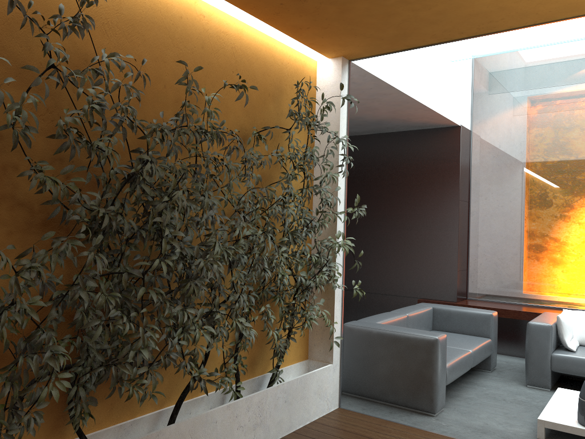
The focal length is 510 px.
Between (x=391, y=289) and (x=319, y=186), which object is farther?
(x=391, y=289)

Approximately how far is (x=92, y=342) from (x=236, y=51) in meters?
2.21

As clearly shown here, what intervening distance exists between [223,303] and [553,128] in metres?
5.51

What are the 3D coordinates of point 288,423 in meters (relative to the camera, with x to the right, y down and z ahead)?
(-0.03, 1.51, 3.73)

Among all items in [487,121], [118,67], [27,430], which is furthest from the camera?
[487,121]

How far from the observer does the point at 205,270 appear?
263 centimetres

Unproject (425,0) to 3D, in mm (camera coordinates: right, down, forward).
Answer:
(848, -1392, 3220)

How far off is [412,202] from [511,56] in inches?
94.2

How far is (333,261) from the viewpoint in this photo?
4.28 meters

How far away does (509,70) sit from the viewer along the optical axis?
23.0 feet

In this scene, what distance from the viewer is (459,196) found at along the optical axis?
6862mm

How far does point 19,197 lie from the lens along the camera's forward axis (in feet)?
7.81

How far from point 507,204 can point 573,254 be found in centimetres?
103

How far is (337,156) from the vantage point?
14.1ft

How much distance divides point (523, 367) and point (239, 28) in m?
4.91

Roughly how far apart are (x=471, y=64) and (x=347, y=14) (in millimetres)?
4471

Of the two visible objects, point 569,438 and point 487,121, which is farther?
point 487,121

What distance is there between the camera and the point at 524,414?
171 inches

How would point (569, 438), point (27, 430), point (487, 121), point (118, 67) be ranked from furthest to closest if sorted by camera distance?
point (487, 121) > point (569, 438) > point (118, 67) > point (27, 430)

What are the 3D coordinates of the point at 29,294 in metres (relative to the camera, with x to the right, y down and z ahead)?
(-1.00, 0.29, 1.93)

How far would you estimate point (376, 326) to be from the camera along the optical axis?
4.59m

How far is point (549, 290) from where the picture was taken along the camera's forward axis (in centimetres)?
661

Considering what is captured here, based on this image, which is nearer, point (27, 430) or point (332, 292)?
point (27, 430)
